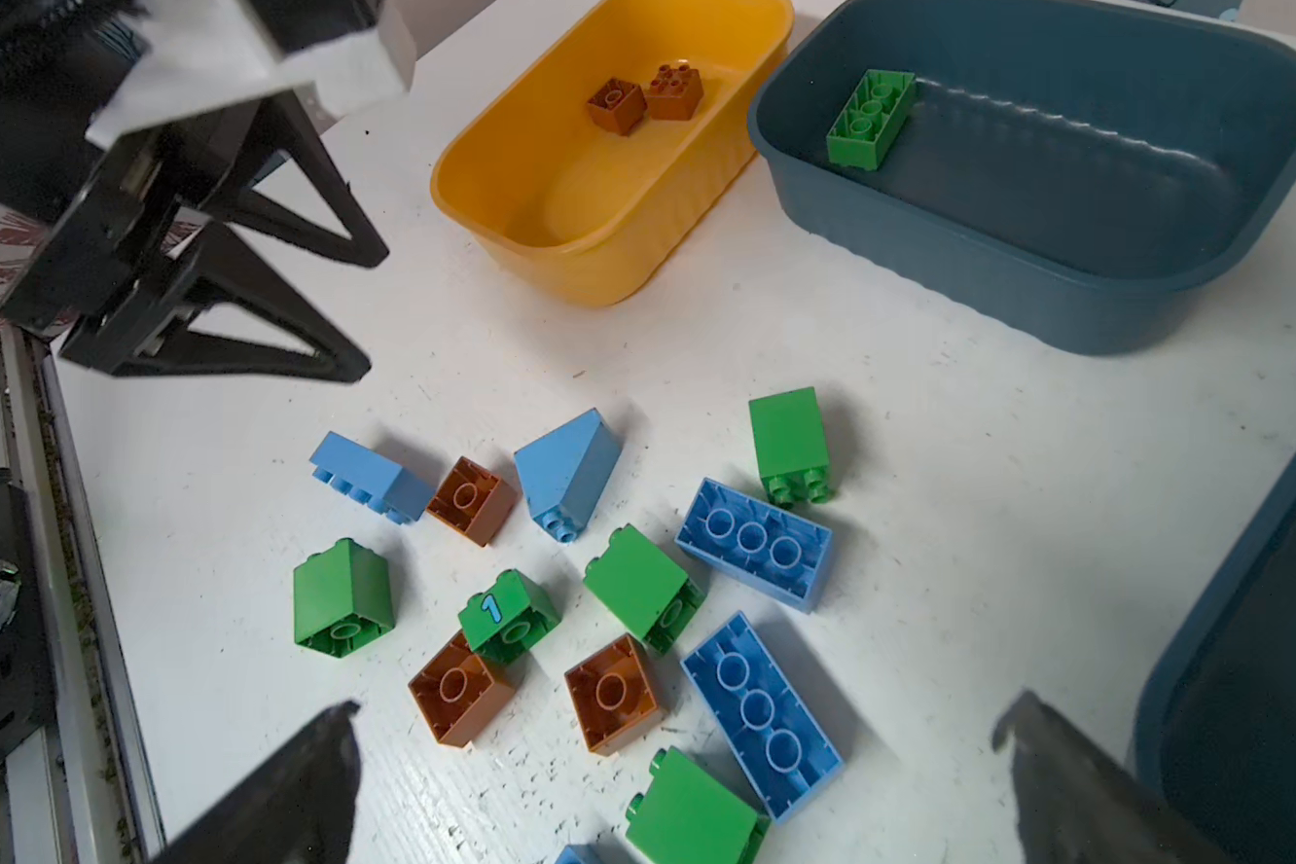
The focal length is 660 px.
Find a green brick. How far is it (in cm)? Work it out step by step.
Pixel: (641, 585)
Endpoints: (601, 556), (686, 623)
Span in pixels = √((686 - 601)² + (623 - 556)²) = 108 px
Actual span ≈ 4.7 cm
Depth = focal length · actual span / span in pixels = 660 · 4.7 / 108 = 28.7 cm
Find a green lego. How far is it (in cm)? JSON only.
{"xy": [693, 828], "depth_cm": 22.9}
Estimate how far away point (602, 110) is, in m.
0.482
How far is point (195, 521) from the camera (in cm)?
41.2
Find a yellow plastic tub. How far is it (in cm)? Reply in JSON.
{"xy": [576, 199], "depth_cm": 47.1}
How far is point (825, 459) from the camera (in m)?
0.287
